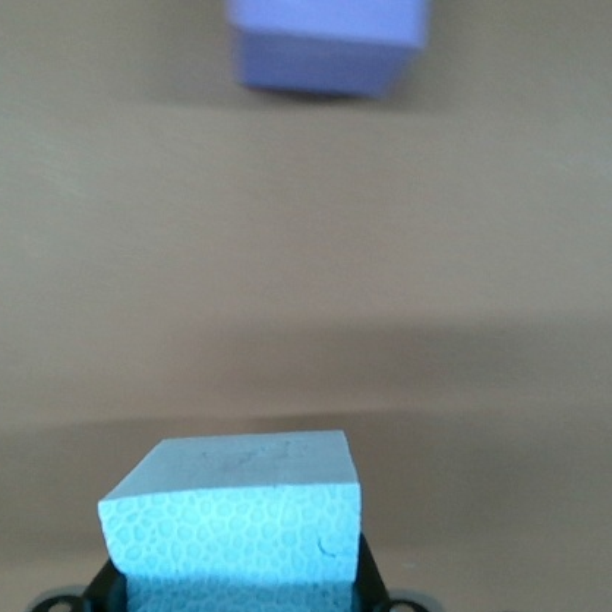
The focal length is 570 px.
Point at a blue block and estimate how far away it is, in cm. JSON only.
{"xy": [340, 47], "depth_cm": 18.9}
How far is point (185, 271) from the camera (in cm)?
24.9
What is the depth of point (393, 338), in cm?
26.2
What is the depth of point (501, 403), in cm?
27.2
